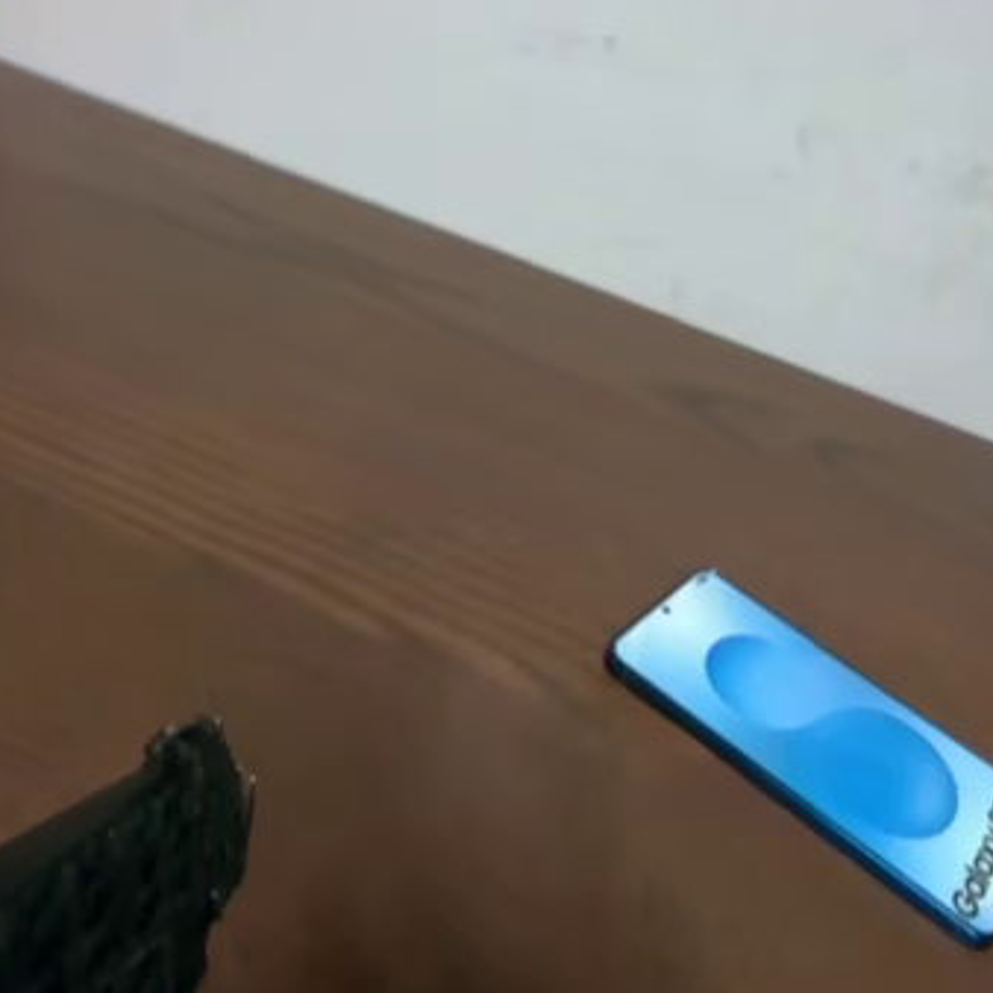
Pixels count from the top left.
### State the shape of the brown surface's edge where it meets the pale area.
A straight line.

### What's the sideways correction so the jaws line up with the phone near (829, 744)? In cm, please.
Right by 7.0 centimetres

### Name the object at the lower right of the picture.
A smartphone.

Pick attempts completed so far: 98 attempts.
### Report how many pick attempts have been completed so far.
So far, 98 pick attempts have been completed.

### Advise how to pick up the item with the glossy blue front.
Grip it gently by its long edges.

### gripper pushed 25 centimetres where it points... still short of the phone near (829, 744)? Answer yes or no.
No

